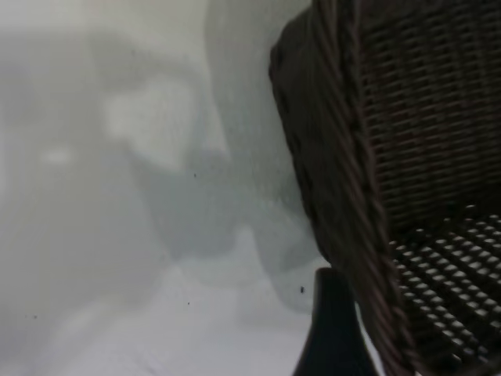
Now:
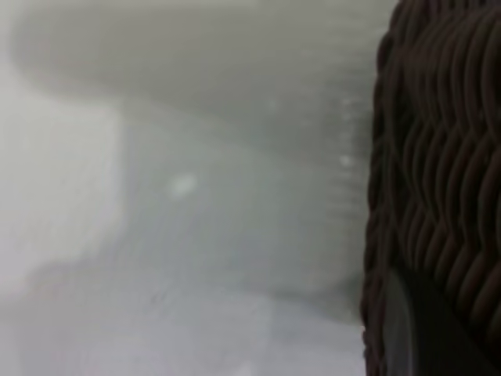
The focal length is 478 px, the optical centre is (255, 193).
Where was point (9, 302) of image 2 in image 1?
[112, 164]
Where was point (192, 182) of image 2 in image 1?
[237, 111]
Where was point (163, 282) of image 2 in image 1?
[207, 174]
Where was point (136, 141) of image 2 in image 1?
[209, 76]
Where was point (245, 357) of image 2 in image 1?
[247, 238]
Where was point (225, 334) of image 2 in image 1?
[238, 219]
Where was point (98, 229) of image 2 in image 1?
[176, 128]
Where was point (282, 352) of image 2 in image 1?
[270, 241]
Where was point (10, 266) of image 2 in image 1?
[118, 139]
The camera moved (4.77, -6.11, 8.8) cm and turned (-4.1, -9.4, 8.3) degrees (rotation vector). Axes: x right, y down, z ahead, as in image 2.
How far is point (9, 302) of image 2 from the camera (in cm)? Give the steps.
Same point in image 1: (112, 164)
Lens distortion: small
Without the rotation = (112, 164) rotated by (4.1, 9.4, -8.3) degrees = (188, 146)
Shift in x = 188 − 9 = 179 px
Pixels from centre = 188 − 255 = -67 px
Depth = (focal length × move right − pixels from centre × move ahead) / shift = (478 × 4.77 − (-67) × 8.8) / 179 = (2280.06 − (-589.6)) / 179 = 2869.66 / 179 = 16.0 cm
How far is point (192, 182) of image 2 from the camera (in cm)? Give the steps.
Same point in image 1: (237, 111)
Lens distortion: small
Without the rotation = (237, 111) rotated by (4.1, 9.4, -8.3) degrees = (301, 73)
Shift in x = 301 − 192 = 109 px
Pixels from centre = 301 − 255 = 46 px
Depth = (focal length × move right − pixels from centre × move ahead) / shift = (478 × 4.77 − 46 × 8.8) / 109 = (2280.06 − 404.8) / 109 = 1875.26 / 109 = 17.2 cm
